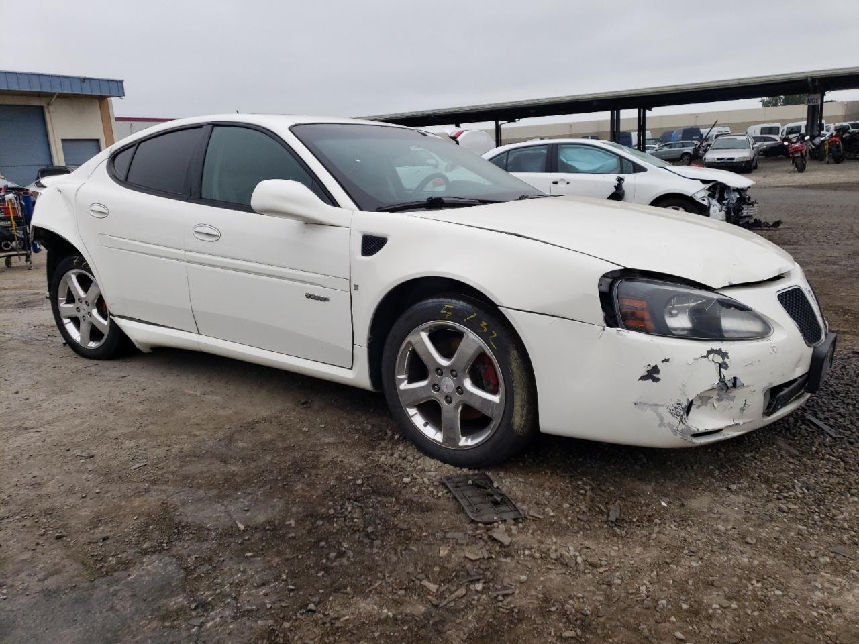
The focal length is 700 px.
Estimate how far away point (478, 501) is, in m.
2.693
